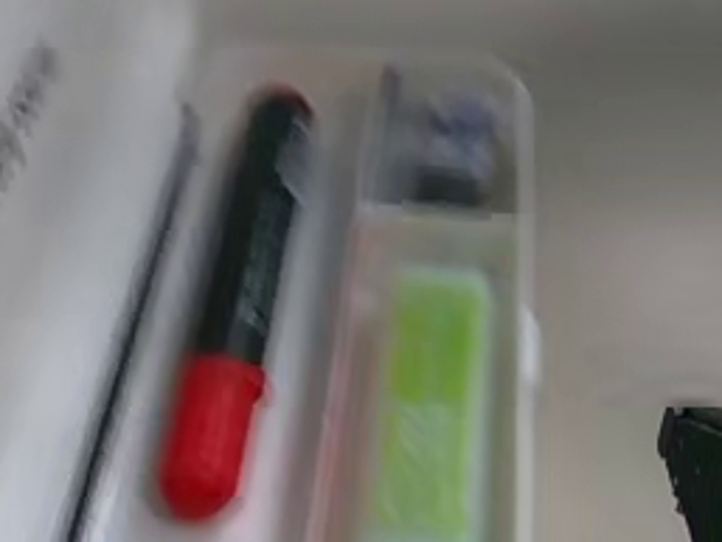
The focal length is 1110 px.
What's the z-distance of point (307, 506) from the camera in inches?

8.4 inches

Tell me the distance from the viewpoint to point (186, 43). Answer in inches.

10.9 inches

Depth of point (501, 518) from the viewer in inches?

7.8 inches

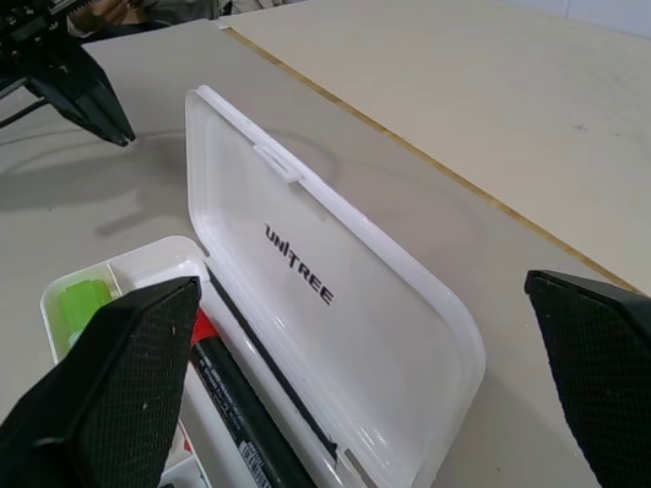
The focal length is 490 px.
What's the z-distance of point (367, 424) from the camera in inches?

7.2 inches

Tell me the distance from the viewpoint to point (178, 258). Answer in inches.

11.3 inches

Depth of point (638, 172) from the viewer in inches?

14.8 inches

